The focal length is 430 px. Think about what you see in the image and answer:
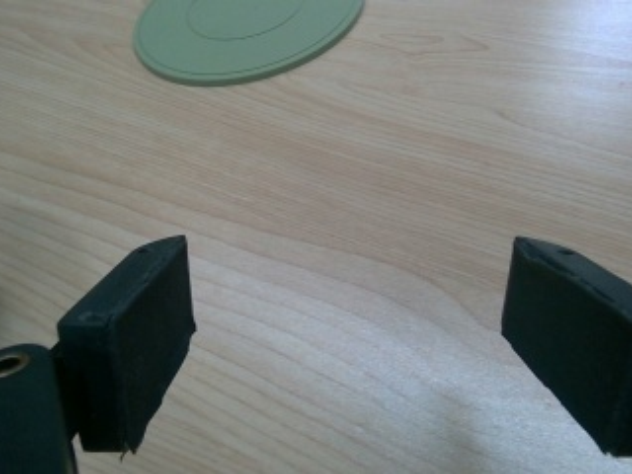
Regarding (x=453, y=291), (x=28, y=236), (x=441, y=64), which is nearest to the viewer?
(x=453, y=291)

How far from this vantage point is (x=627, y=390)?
0.217 ft

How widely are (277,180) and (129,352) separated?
0.147 metres

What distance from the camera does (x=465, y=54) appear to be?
0.775ft

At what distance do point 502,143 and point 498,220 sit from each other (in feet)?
0.144

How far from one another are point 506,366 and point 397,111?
133mm

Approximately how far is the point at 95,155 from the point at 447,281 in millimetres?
197

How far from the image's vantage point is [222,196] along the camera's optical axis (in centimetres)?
20.5

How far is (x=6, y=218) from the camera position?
8.61 inches

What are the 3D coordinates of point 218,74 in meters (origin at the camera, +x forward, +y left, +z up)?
(0.254, 0.058, 0.097)

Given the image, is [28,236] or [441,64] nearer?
[28,236]

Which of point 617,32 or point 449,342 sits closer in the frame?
point 449,342

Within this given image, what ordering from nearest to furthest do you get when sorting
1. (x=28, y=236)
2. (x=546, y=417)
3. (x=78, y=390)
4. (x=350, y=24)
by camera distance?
1. (x=78, y=390)
2. (x=546, y=417)
3. (x=28, y=236)
4. (x=350, y=24)

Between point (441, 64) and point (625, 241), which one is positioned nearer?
point (625, 241)

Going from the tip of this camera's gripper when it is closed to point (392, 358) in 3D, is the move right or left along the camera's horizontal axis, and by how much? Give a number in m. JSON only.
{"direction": "right", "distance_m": 0.020}

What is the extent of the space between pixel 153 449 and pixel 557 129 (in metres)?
0.215

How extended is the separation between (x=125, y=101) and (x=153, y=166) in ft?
0.214

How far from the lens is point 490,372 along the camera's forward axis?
0.146m

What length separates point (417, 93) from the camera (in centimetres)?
22.5

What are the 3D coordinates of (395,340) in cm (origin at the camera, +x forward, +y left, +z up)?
(15.6, -2.9, -3.8)

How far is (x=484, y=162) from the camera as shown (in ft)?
0.637

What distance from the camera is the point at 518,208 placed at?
179 millimetres

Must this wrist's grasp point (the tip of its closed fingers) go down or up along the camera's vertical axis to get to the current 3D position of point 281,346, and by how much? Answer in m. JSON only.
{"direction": "down", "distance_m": 0.035}

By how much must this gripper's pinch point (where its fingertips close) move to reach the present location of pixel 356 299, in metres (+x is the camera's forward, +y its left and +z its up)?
(0.055, -0.009, -0.018)

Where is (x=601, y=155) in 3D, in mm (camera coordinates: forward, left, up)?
(188, -124, 36)

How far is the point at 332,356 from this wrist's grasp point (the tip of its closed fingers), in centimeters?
5.7

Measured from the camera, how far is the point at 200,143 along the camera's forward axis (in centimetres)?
22.9
